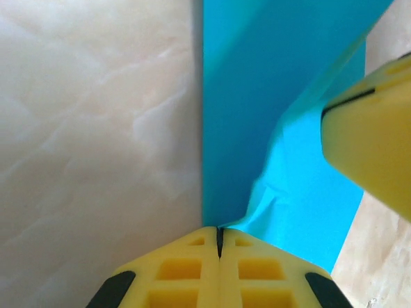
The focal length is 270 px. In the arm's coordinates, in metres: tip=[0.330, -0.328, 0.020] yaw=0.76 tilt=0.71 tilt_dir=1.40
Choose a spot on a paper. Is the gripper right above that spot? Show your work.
Paper: at (236, 79)
Going straight down, the gripper lands at: (214, 239)
Offset right in the image ≈ 0.006 m
Offset up in the image ≈ 0.056 m
Image right, in the arm's axes = (cos(yaw), sin(yaw)) = (cos(0.76), sin(0.76)) = (0.725, 0.689)
Image up, in the arm's axes = (-sin(yaw), cos(yaw)) = (-0.689, 0.725)
Move = offset right × image right + offset up × image up = 0.006 × (0.725, 0.689) + 0.056 × (-0.689, 0.725) = (-0.034, 0.045) m
Target = tip + move = (0.330, -0.328) + (-0.034, 0.045) = (0.296, -0.283) m
Length of the move = √((-0.034)² + 0.045²) = 0.056 m
Lined up (within 0.02 m)? 0.056 ≥ 0.02, so no
